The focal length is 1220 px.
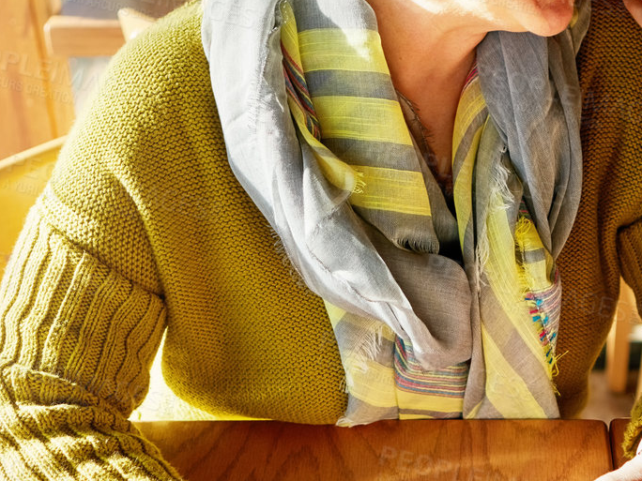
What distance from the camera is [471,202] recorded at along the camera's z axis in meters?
1.44

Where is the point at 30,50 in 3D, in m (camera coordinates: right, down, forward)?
(-0.74, -0.49, 3.21)

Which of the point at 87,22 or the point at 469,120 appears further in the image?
the point at 87,22

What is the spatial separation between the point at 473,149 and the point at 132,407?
49 cm

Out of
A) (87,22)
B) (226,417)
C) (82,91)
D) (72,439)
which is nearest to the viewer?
(72,439)

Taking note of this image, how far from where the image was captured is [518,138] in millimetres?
1397

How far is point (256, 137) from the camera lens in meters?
1.31

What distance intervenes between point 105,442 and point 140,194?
0.86 ft

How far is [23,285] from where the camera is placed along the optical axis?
4.25 ft

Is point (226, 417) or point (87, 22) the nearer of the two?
point (226, 417)

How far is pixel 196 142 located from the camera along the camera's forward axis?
1.36 m

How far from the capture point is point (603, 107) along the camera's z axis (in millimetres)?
1446

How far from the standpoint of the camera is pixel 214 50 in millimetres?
1358

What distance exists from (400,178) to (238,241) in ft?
0.64

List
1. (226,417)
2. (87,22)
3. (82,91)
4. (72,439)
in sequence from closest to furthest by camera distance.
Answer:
(72,439)
(226,417)
(87,22)
(82,91)

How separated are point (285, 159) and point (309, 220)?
2.7 inches

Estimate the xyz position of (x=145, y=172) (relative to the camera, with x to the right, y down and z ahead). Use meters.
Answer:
(-0.18, -0.07, 1.33)

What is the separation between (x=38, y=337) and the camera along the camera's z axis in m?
1.28

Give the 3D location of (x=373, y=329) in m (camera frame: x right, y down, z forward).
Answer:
(0.06, 0.10, 1.43)

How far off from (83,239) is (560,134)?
0.55 metres

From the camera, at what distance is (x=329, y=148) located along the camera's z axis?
4.63 ft

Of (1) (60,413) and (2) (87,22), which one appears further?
(2) (87,22)

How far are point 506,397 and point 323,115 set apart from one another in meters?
0.41
